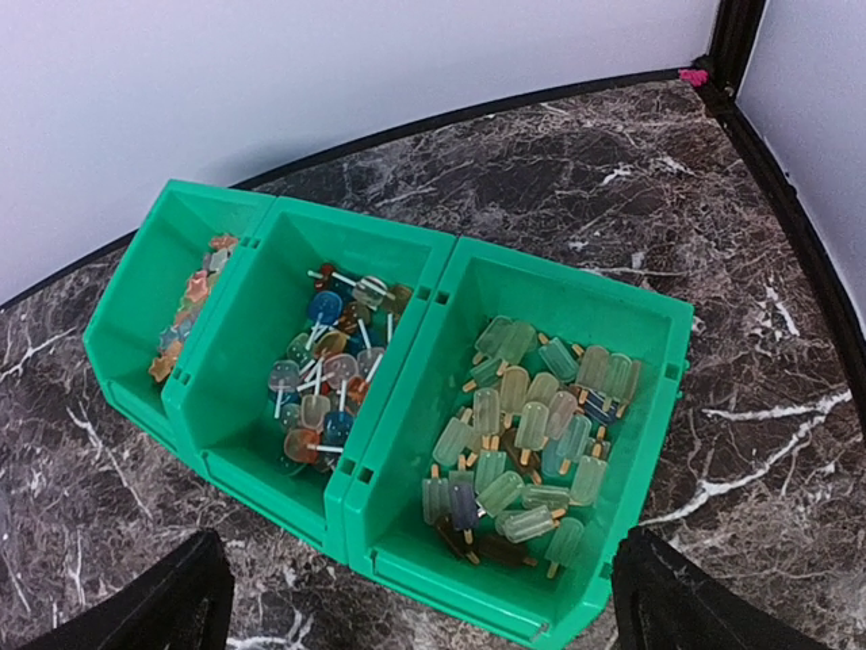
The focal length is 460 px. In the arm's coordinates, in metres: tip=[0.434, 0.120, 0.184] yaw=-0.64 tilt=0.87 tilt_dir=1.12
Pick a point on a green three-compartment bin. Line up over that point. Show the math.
Green three-compartment bin: pixel (447, 264)
Going straight down, the gripper lands at: (490, 531)
Gap right in the picture ~ -0.008 m
Gap up in the picture ~ 0.128 m
Picture right, in the arm's axes = (cos(yaw), sin(yaw)) = (cos(-0.64), sin(-0.64)) = (0.802, -0.597)
Picture up, in the arm's axes = (-sin(yaw), cos(yaw)) = (0.597, 0.802)
Move = gap right * picture right + gap up * picture up = -0.008 * (0.802, -0.597) + 0.128 * (0.597, 0.802) = (0.070, 0.107) m
New position = tip + move = (0.434, 0.120) + (0.070, 0.107) = (0.504, 0.227) m
Length of the move = sqrt(0.070**2 + 0.107**2) = 0.128 m
Already lined up (within 0.02 m)? 0.128 >= 0.02, so no
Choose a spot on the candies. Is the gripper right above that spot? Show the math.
Candies: pixel (521, 434)
Going straight down, the gripper lands at: (490, 531)
Gap right in the picture ~ 0.020 m
Gap up in the picture ~ 0.055 m
Picture right, in the arm's axes = (cos(yaw), sin(yaw)) = (cos(-0.64), sin(-0.64)) = (0.802, -0.597)
Picture up, in the arm's axes = (-sin(yaw), cos(yaw)) = (0.597, 0.802)
Move = gap right * picture right + gap up * picture up = 0.020 * (0.802, -0.597) + 0.055 * (0.597, 0.802) = (0.049, 0.032) m
New position = tip + move = (0.434, 0.120) + (0.049, 0.032) = (0.483, 0.152) m
Length of the move = sqrt(0.049**2 + 0.032**2) = 0.059 m
Lined up (within 0.02 m)? 0.059 >= 0.02, so no
